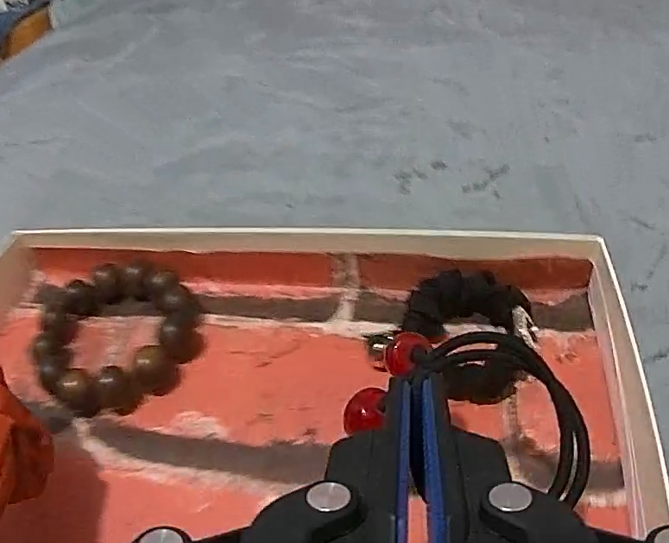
(1) Pixel [468, 49] further away than pixel [67, 305]? True or false?
Solution: True.
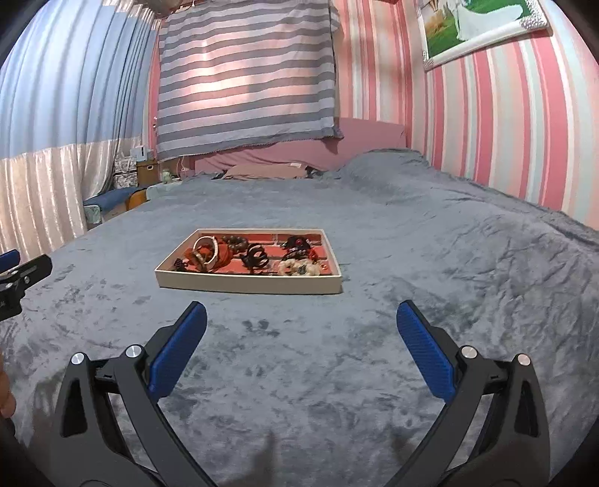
(2) Pixel [392, 95] further away than pixel [411, 257]? True or false?
Solution: True.
